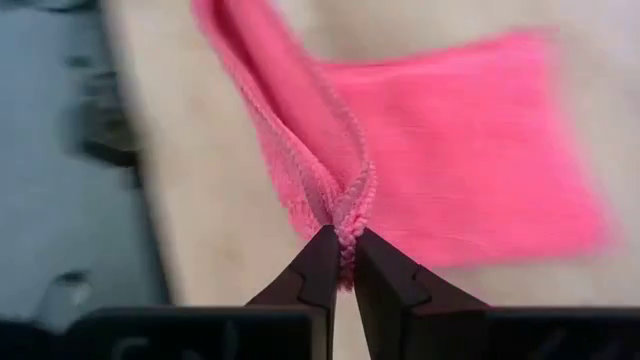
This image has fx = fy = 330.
From the viewpoint of this photo, the spot at x=406, y=315 is 6 centimetres away.
Ranking the spot at x=618, y=27 and the spot at x=208, y=111 by depth, the farther comes out as the spot at x=208, y=111.
The distance from the camera to the spot at x=69, y=90 is 36 centimetres.
Measured from the camera, the spot at x=24, y=32 is 42 centimetres away.
